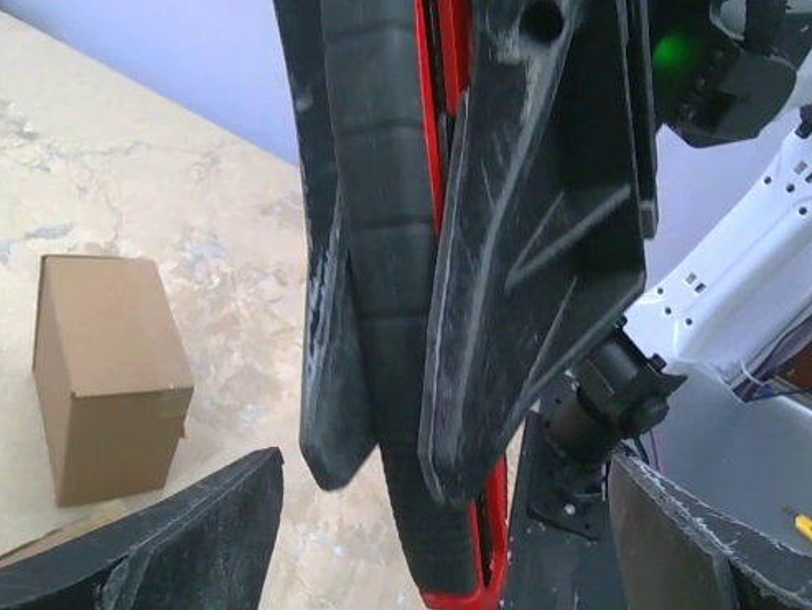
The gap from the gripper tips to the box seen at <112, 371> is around 10.7 inches.
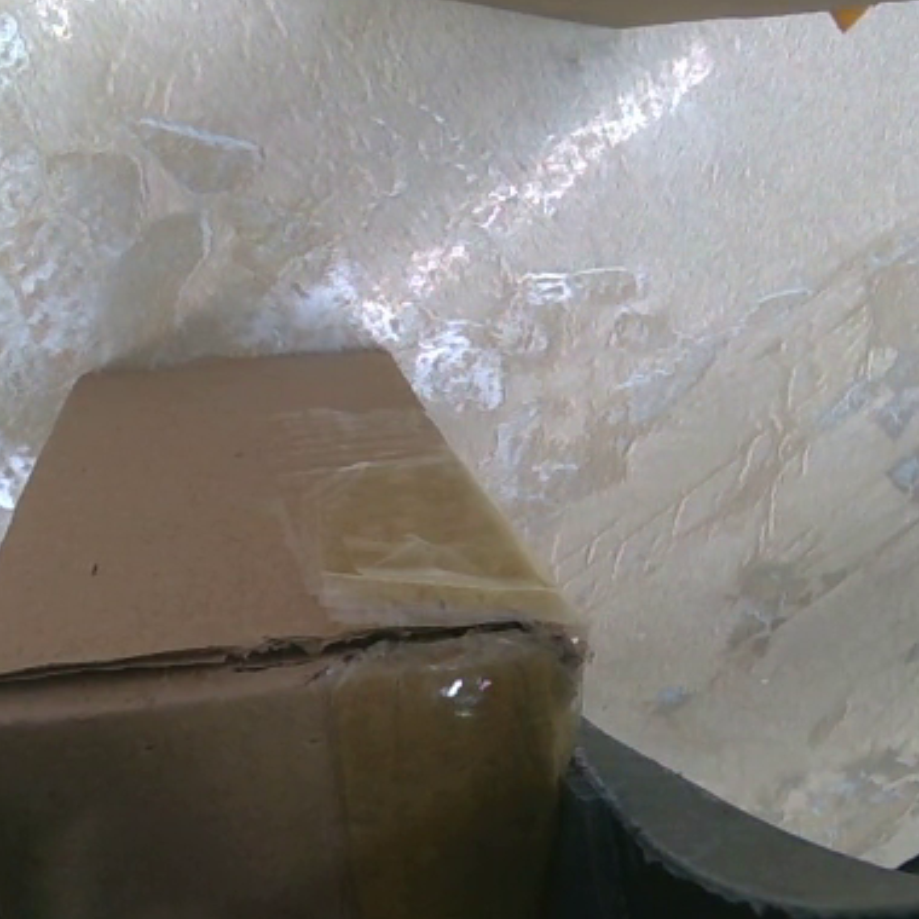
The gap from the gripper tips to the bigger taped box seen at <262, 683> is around 2.4 inches.
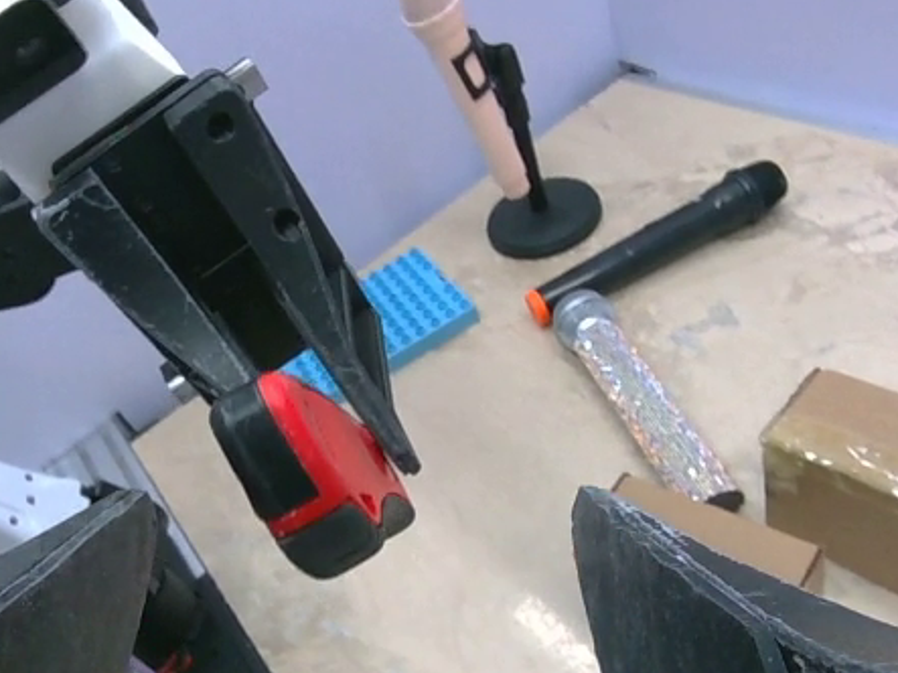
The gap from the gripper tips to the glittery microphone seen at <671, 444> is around 17.6 inches.
